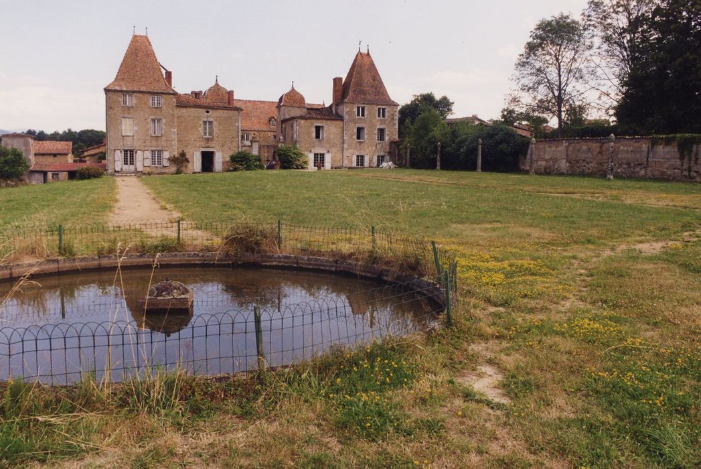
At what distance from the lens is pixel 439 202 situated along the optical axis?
19891mm

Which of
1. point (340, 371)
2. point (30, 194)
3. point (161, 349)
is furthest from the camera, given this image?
point (30, 194)

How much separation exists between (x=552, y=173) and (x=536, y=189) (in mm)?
9685

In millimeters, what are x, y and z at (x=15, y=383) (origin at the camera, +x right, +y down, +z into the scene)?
(-2747, 1222, 4395)

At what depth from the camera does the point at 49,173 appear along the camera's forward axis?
54.8m

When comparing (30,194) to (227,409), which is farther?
(30,194)

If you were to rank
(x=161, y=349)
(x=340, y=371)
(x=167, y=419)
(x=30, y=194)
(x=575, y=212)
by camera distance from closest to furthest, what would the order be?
1. (x=167, y=419)
2. (x=340, y=371)
3. (x=161, y=349)
4. (x=575, y=212)
5. (x=30, y=194)

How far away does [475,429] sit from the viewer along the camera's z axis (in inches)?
164

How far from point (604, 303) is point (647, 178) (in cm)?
2303

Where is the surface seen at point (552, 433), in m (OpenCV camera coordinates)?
(1.53, 1.50, 4.06)

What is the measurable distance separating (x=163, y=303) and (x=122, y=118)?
3742cm

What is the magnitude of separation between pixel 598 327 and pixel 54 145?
6805 cm

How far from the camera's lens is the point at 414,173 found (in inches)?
1414

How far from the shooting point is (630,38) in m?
37.2

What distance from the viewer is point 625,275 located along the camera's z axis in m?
8.87

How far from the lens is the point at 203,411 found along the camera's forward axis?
4445 mm

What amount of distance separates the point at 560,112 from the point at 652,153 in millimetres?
18860

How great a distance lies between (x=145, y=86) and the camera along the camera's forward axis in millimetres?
41000

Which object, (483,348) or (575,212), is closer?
(483,348)

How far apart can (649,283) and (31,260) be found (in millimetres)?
10625

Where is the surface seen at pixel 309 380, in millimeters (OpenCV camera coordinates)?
(-374, 1341, 4910)

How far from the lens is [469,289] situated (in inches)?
316

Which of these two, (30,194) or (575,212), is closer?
(575,212)
